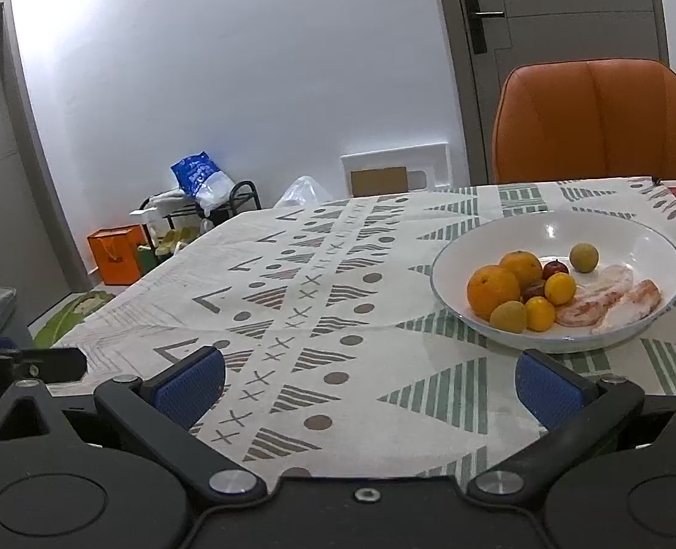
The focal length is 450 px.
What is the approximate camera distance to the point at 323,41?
1.713m

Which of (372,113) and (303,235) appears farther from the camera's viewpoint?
(372,113)

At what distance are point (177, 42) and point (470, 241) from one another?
206.9cm

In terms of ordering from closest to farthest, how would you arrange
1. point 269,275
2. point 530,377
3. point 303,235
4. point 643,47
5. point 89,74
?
point 530,377 < point 269,275 < point 303,235 < point 643,47 < point 89,74

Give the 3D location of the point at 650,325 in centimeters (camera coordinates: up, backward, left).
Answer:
(-4.2, -27.9, -23.0)

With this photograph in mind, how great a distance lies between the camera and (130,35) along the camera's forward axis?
1.966 meters

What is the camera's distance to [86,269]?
2.677 m

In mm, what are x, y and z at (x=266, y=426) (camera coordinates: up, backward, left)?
(-103, -296, 50)

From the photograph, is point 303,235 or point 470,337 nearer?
point 470,337

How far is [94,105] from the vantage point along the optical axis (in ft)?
7.375

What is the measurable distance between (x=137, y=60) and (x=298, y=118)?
98.5 centimetres

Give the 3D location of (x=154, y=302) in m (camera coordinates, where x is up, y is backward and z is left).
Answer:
(-0.036, -0.511, 0.218)

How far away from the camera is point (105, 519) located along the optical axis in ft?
0.155

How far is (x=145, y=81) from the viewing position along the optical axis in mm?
2071

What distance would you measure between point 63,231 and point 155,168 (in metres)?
0.818

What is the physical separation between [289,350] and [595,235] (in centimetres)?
29.2

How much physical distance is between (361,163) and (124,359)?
5.238ft

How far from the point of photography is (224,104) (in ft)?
6.541

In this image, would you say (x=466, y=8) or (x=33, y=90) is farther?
(x=33, y=90)

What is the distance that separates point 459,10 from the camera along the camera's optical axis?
147.9cm

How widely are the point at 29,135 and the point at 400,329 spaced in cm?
279.7

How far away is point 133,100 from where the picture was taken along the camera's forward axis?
7.041 ft

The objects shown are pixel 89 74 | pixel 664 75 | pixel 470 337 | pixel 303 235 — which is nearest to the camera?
pixel 470 337
